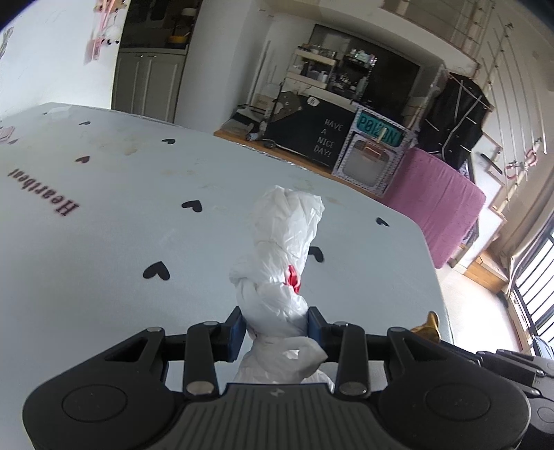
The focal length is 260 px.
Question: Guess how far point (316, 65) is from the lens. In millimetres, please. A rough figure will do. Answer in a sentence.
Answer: The camera is 1544 mm from point (316, 65).

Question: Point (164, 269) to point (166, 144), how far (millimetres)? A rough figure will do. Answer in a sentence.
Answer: The distance is about 311 mm.

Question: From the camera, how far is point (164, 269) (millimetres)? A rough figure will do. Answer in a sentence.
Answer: Its depth is about 231 mm.

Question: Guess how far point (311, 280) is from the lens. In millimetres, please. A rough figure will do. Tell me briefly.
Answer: Roughly 279 mm.

